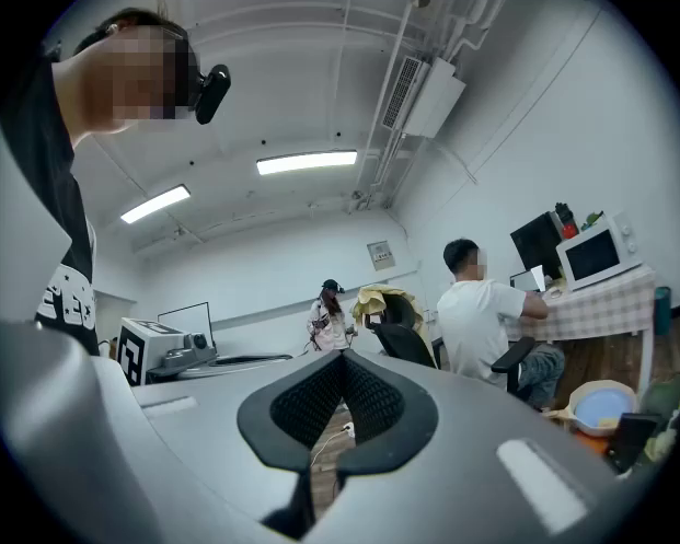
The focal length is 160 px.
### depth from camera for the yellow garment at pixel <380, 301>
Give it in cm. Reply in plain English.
The camera is 59 cm from the yellow garment at pixel <380, 301>.

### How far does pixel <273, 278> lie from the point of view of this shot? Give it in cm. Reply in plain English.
Pixel <273, 278> sits about 286 cm away.

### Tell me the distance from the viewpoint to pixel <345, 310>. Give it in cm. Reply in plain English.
About 288 cm from the camera.

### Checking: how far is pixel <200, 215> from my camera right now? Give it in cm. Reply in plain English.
Pixel <200, 215> sits about 245 cm away.

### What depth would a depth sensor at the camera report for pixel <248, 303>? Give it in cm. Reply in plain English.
I'd estimate 271 cm.

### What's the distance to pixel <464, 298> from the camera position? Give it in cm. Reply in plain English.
Pixel <464, 298> sits about 69 cm away.

